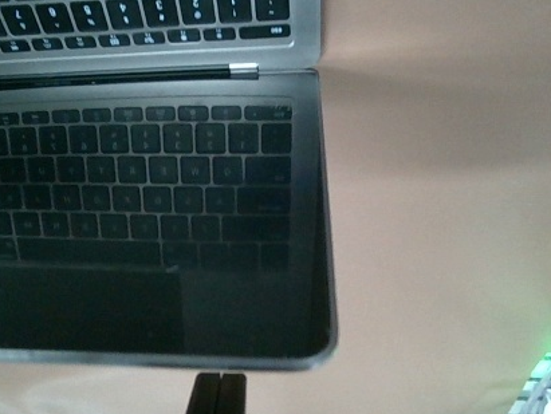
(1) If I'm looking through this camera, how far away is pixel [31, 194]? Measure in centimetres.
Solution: ~23.4 centimetres.
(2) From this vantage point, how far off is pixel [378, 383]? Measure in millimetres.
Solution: ~511 millimetres.
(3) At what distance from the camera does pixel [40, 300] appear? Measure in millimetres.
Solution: ~190 millimetres.
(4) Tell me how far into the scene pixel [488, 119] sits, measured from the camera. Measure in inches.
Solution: ~12.2 inches.
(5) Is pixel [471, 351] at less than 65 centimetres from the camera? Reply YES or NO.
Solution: YES.
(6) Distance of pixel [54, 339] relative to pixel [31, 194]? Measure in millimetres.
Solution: ~86 millimetres.
